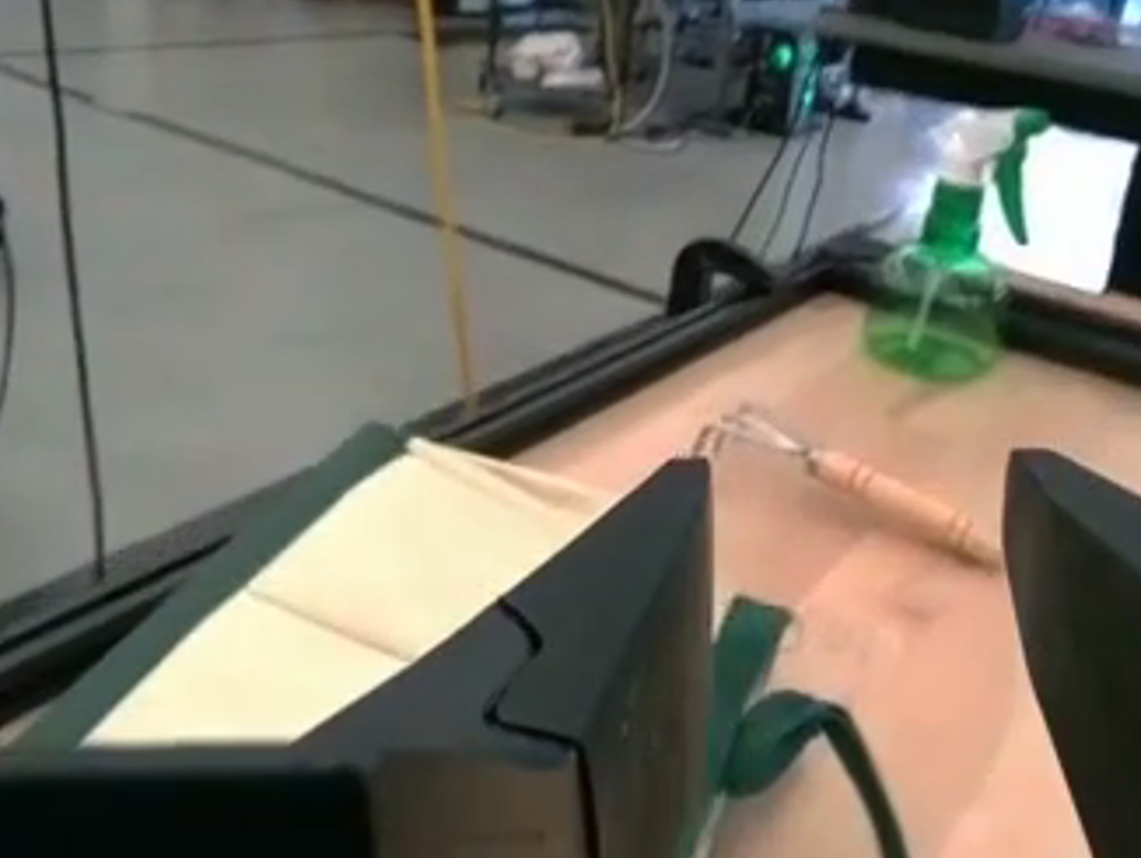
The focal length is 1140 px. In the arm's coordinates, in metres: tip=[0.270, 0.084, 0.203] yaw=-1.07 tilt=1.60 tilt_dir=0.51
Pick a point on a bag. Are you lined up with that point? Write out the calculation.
Bag: at (372, 583)
Going straight down, the gripper lands: below the image
Gap right in the image: about -0.088 m
Gap up in the image: about 0.151 m
Image right, in the arm's axes = (cos(yaw), sin(yaw)) = (cos(-1.07), sin(-1.07)) = (0.480, -0.877)
Image up, in the arm's axes = (-sin(yaw), cos(yaw)) = (0.877, 0.480)
Move = gap right * image right + gap up * image up = -0.088 * (0.480, -0.877) + 0.151 * (0.877, 0.480) = (0.090, 0.150) m
Goal = tip + move = (0.270, 0.084) + (0.090, 0.150) = (0.360, 0.234) m
Distance to move = sqrt(0.090^2 + 0.150^2) = 0.175 m
Lined up (within 0.02 m)? 0.175 >= 0.02, so no
